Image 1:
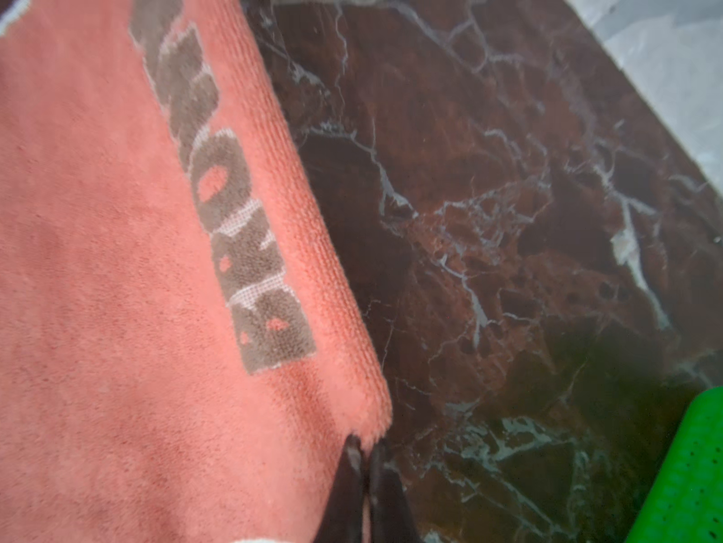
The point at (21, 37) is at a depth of 15.6 cm.
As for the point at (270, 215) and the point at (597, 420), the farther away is the point at (597, 420).
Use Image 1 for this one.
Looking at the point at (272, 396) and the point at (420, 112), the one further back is the point at (420, 112).
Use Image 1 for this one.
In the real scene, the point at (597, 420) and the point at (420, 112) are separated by 20.4 cm, point to point.
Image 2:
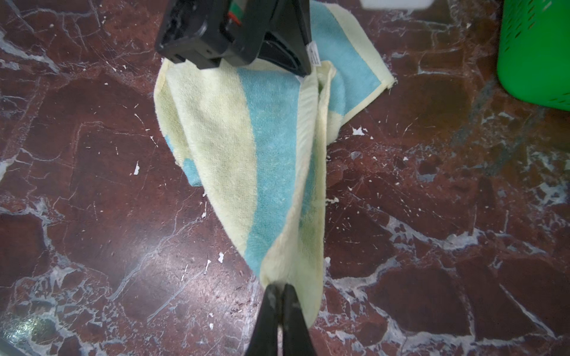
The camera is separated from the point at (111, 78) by 21.7 cm.
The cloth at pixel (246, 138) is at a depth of 16.7 cm.
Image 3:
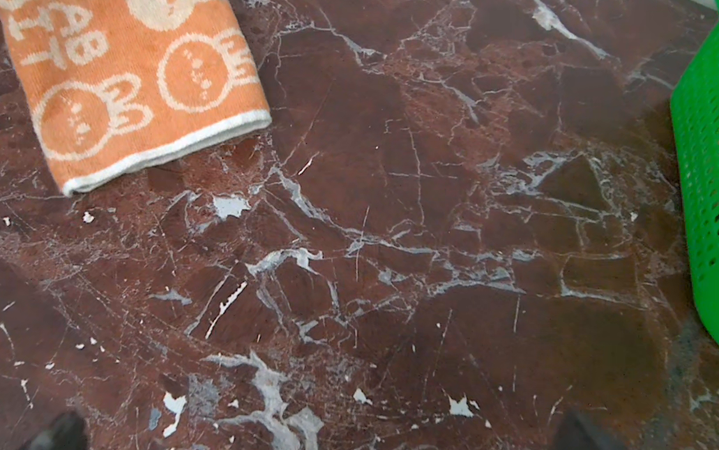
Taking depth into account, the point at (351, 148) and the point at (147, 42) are 13.8 cm apart.
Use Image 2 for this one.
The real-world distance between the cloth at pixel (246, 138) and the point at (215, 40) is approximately 8.0 cm.
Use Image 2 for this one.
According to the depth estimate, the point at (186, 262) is 18.8 cm from the camera.
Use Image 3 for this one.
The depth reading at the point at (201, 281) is 25.1 cm.
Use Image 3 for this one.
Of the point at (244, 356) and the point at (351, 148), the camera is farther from the point at (351, 148).
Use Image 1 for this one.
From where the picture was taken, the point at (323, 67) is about 19.4 cm away.
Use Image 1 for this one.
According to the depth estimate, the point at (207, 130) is 11.6 cm from the camera.
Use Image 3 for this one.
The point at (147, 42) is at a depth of 25.9 cm.
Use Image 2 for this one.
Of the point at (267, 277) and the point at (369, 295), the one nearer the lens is the point at (267, 277).
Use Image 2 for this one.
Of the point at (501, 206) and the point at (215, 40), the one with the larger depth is the point at (501, 206).
